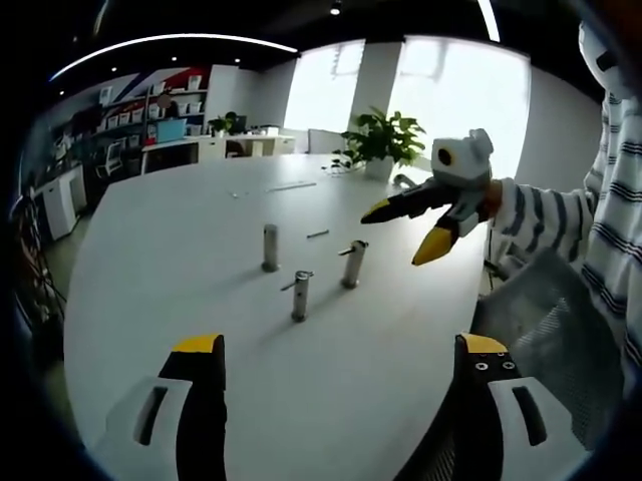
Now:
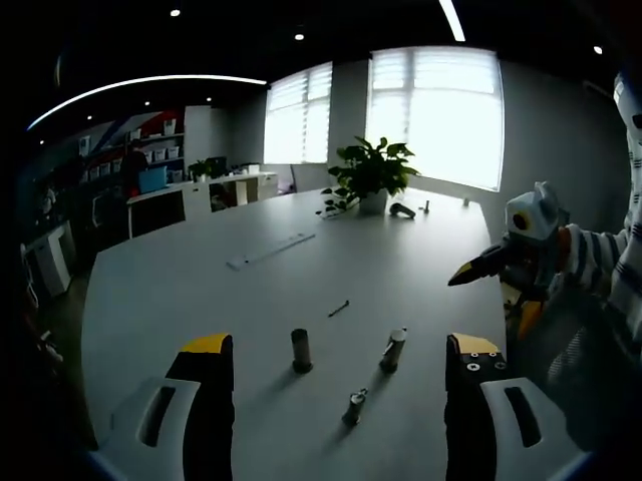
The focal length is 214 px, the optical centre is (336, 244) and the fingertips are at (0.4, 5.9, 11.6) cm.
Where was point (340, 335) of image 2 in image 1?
[313, 252]
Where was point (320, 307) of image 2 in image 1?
[301, 230]
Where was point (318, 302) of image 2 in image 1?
[301, 227]
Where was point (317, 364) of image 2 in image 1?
[283, 267]
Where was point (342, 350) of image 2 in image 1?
[310, 262]
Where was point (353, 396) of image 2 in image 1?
[299, 273]
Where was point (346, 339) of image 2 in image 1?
[316, 255]
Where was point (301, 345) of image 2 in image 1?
[269, 235]
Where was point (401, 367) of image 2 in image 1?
[361, 286]
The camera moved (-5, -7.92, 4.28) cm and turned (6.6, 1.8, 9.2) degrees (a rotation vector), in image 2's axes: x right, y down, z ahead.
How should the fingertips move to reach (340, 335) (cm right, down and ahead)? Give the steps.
Same point in image 1: (313, 252)
Lens distortion: too large to triangulate
Depth by eye: about 30.3 cm
Right of the camera: about 0.7 cm
Down from the camera: about 13.7 cm
From the fingertips = (right, down, depth) - fingertips = (0.7, 13.7, 30.3) - (0.4, 5.9, 11.6) = (0.3, 7.8, 18.7) cm
Between the fingers? no
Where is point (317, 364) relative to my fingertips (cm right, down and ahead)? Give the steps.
Same point in image 1: (283, 267)
Lens distortion: too large to triangulate
Depth by eye: about 25.1 cm
Right of the camera: about -2.5 cm
Down from the camera: about 15.9 cm
From the fingertips = (right, down, depth) - fingertips = (-2.5, 15.9, 25.1) - (0.4, 5.9, 11.6) = (-2.9, 10.0, 13.5) cm
Between the fingers? no
